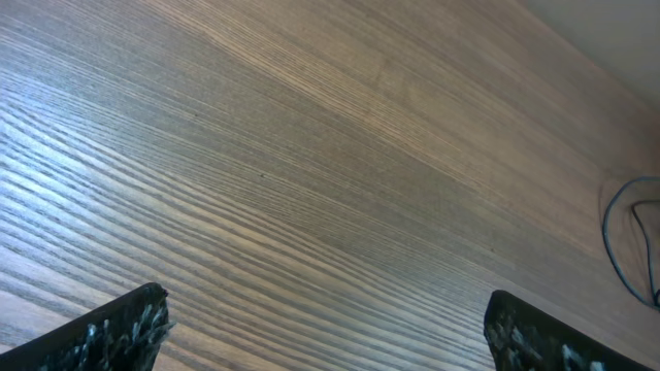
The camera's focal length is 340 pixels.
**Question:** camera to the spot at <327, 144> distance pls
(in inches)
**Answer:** 11.8 inches

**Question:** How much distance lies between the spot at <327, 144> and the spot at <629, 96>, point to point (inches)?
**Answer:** 25.5 inches

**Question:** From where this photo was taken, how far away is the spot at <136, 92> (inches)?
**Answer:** 9.6 inches

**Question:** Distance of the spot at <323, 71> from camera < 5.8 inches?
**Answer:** nope

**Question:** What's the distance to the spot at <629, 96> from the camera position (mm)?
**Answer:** 610 millimetres

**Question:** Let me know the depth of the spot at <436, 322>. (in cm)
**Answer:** 29.0 centimetres

